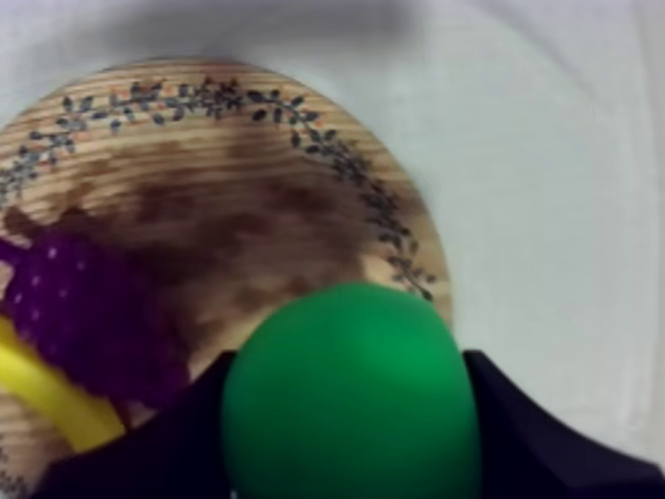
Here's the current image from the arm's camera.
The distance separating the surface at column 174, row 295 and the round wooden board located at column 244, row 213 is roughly 6 cm.
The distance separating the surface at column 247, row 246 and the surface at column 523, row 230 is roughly 17 cm.
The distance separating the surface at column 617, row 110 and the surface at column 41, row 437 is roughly 43 cm.
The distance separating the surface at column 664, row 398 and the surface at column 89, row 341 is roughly 45 cm.
